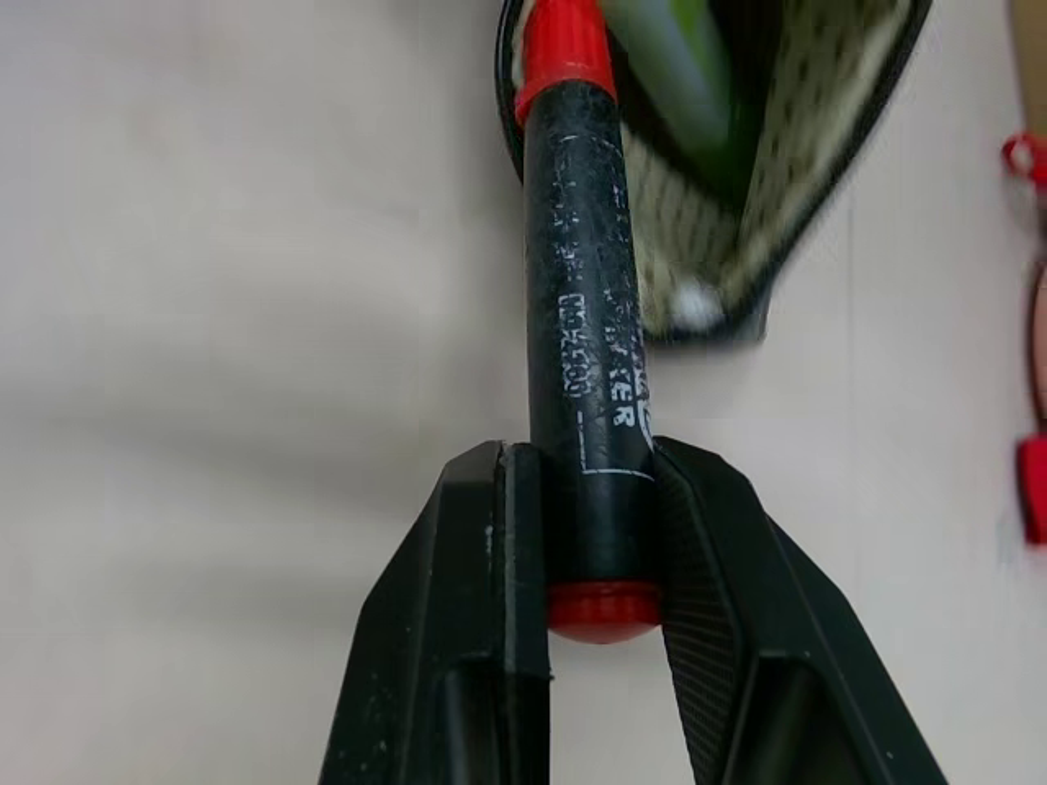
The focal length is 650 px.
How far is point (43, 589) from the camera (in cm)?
11.2
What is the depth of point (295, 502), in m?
0.137
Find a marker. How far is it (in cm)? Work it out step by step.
Location: (583, 326)
Opposite edges: (527, 324), (638, 317)
Size in pixels = sqrt((638 - 527)^2 + (324 - 317)^2) = 111 px
Physical size ≈ 1.7 cm
Depth = focal length * physical size / size in pixels = 650 * 1.7 / 111 = 10.0 cm
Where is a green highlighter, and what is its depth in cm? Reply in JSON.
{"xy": [671, 67], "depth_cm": 15.5}
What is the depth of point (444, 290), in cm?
16.4
